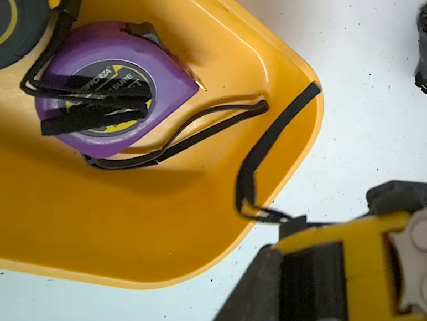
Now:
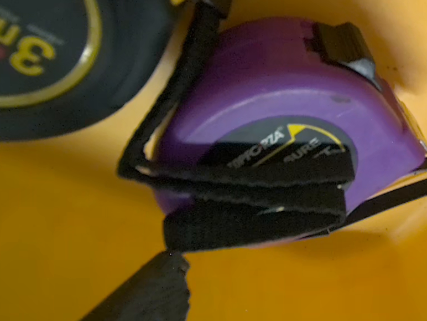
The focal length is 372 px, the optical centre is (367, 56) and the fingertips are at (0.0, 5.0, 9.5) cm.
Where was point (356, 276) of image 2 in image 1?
[182, 200]
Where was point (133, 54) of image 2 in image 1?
[29, 29]
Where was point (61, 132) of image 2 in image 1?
out of view
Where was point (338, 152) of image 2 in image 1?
[143, 83]
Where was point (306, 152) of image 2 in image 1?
[124, 82]
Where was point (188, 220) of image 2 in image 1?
[58, 118]
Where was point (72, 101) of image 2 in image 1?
out of view
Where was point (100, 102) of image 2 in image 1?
[11, 52]
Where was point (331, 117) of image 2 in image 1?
[135, 61]
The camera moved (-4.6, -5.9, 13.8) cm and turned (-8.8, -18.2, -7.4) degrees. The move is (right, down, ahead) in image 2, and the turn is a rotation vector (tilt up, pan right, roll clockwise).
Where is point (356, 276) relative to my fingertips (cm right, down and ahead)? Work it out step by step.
In image 1: (182, 200)
Lens distortion: small
Corrected for the turn = (182, 200) rotated by (8.8, 18.2, 7.4) degrees = (306, 112)
Disparity in y = 112 - 276 = -164 px
Pixels from centre = 112 - 56 = 56 px
Depth = (focal length * move down - pixels from centre * move ahead) / disparity = (372 * (-5.9) - 56 * 13.8) / (-164) = (-2194.8 - 772.8) / (-164) = -2967.6 / (-164) = 18.1 cm
Right of the camera: about -0.5 cm
Down from the camera: about 10.1 cm
Offset = (right, down, depth) - fingertips = (-0.5, 10.1, 18.1) - (0.0, 5.0, 9.5) = (-0.5, 5.1, 8.6) cm
Is that point where the fingertips would close? no
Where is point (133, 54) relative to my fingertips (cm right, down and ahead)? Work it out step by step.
In image 1: (29, 29)
Lens distortion: small
Corrected for the turn = (29, 29) rotated by (8.8, 18.2, 7.4) degrees = (203, -49)
Disparity in y = -49 - 54 = -103 px
Pixels from centre = -49 - 56 = -105 px
Depth = (focal length * move down - pixels from centre * move ahead) / disparity = (372 * (-5.9) - (-105) * 13.8) / (-103) = (-2194.8 - (-1449)) / (-103) = -745.8 / (-103) = 7.2 cm
Right of the camera = (x - centre x) * depth / focal length = (133 - 367) * 7.2 / 372 = -4.5 cm
Down from the camera = (y - centre y) * depth / focal length = (54 - 56) * 7.2 / 372 = 0.0 cm
Offset = (right, down, depth) - fingertips = (-4.5, 0.0, 7.2) - (0.0, 5.0, 9.5) = (-4.5, -5.0, -2.3) cm
Is that point where the fingertips would close? no
